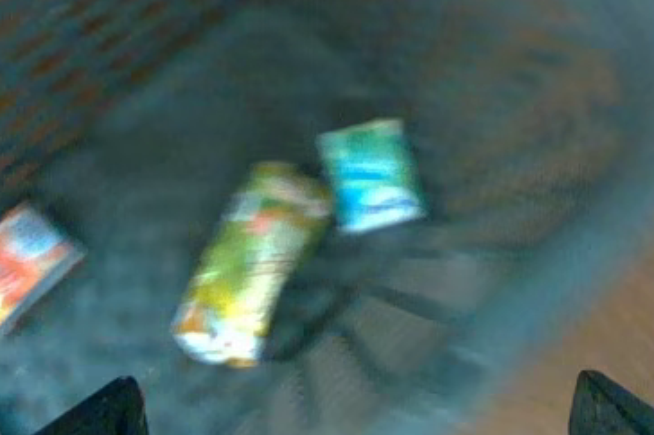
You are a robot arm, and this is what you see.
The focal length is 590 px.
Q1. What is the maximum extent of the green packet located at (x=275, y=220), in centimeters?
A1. 13.7 cm.

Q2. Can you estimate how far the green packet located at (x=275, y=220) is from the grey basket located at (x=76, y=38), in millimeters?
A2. 167 mm.

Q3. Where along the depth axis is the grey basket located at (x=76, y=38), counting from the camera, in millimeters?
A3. 360 mm.

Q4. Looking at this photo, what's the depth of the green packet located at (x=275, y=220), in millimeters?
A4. 384 mm.

